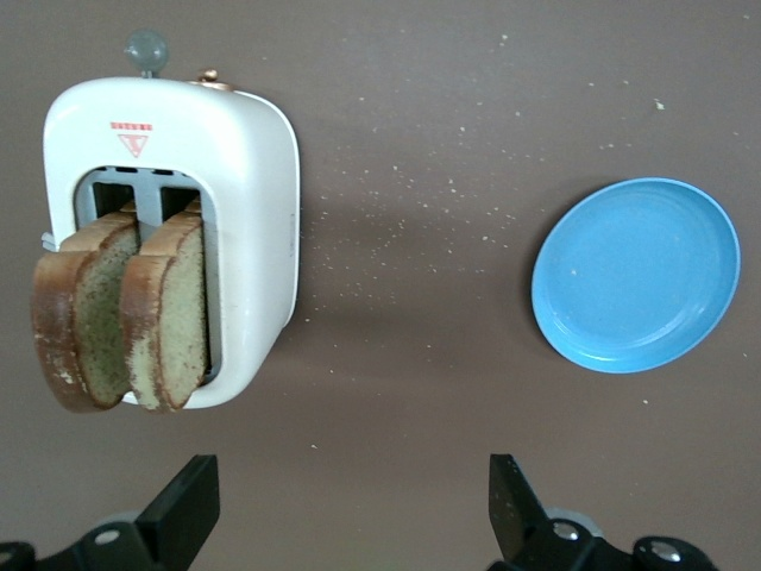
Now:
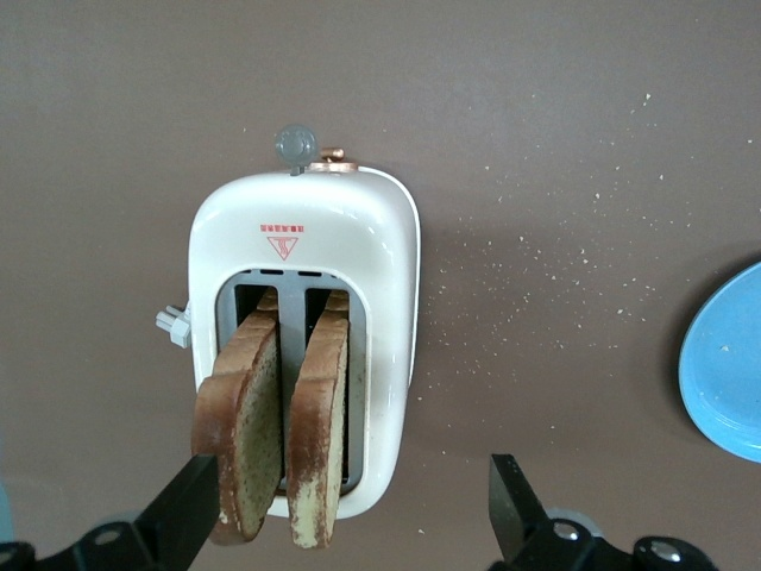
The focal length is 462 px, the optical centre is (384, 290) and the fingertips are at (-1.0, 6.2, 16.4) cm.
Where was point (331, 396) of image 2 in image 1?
[164, 268]
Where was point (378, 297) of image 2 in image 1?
[226, 195]
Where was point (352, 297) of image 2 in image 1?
[203, 196]
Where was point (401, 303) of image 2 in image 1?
[253, 204]
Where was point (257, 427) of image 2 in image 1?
[110, 308]
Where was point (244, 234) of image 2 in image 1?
[95, 132]
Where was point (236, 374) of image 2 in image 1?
[80, 252]
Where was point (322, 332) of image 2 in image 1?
[172, 224]
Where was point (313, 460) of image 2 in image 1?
[143, 320]
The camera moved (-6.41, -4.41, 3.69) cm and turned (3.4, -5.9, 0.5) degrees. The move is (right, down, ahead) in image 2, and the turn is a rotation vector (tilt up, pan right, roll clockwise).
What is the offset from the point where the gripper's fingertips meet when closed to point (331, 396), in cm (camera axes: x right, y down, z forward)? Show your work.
Same point in image 1: (164, 268)
Lens distortion: small
With the camera's turn undone = (164, 268) rotated by (-3.4, 5.9, -0.5) degrees = (220, 297)
Shift in x = 220 - 331 = -111 px
Pixels from centre = 220 - 384 = -164 px
Depth = (focal length * move right - pixels from centre * move ahead) / shift = (462 * (-6.41) - (-164) * 3.69) / (-111) = (-2961.42 - (-605.16)) / (-111) = -2356.26 / (-111) = 21.2 cm
Right of the camera = (x - centre x) * depth / focal length = (331 - 384) * 21.2 / 462 = -2.4 cm
Down from the camera = (y - centre y) * depth / focal length = (396 - 290) * 21.2 / 462 = 4.9 cm
Offset = (right, down, depth) - fingertips = (-2.4, 4.9, 21.2) - (-1.0, 6.2, 16.4) = (-1.4, -1.3, 4.8) cm
Between the fingers? no
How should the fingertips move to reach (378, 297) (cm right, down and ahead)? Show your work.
Same point in image 1: (226, 195)
Lens distortion: small
With the camera's turn undone = (226, 195) rotated by (-3.4, 5.9, -0.5) degrees = (278, 227)
Shift in x = 278 - 378 = -100 px
Pixels from centre = 278 - 384 = -106 px
Depth = (focal length * move right - pixels from centre * move ahead) / shift = (462 * (-6.41) - (-106) * 3.69) / (-100) = (-2961.42 - (-391.14)) / (-100) = -2570.28 / (-100) = 25.7 cm
Right of the camera = (x - centre x) * depth / focal length = (378 - 384) * 25.7 / 462 = -0.3 cm
Down from the camera = (y - centre y) * depth / focal length = (297 - 290) * 25.7 / 462 = 0.4 cm
Offset = (right, down, depth) - fingertips = (-0.3, 0.4, 25.7) - (-1.0, 6.2, 16.4) = (0.7, -5.8, 9.3) cm
Between the fingers? no
